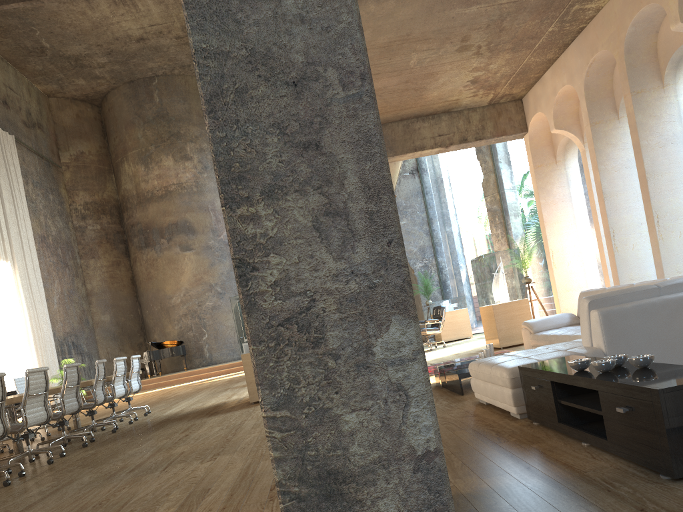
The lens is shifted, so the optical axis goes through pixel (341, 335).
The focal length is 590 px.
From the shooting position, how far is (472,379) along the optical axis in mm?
4858

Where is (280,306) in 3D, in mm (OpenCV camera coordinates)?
(-157, -74, 1510)

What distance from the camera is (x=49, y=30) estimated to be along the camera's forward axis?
1813 centimetres

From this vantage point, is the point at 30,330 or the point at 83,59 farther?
the point at 83,59

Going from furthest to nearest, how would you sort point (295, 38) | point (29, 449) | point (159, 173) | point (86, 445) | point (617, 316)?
point (159, 173) → point (86, 445) → point (29, 449) → point (617, 316) → point (295, 38)

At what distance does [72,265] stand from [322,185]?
22.4 meters

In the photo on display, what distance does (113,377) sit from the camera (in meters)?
8.73

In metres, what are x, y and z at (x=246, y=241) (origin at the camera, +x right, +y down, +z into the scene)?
(-0.24, -0.24, 1.50)

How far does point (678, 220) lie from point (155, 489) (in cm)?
608

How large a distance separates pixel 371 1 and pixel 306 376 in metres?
5.29

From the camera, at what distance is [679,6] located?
18.1ft

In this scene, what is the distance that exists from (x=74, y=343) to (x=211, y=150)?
823 inches

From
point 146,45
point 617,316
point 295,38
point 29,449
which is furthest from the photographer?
point 146,45

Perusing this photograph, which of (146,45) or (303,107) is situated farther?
(146,45)

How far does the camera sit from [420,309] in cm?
1596

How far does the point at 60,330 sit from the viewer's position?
19.5 meters

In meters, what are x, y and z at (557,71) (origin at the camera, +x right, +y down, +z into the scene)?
(2.96, -3.61, 8.03)

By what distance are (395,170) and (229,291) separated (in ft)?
36.0

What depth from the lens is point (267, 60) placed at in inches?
59.2

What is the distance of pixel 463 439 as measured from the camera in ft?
12.1

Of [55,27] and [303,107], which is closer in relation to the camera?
[303,107]

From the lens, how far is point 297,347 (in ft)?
4.96

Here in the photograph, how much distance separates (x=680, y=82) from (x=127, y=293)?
3011 cm
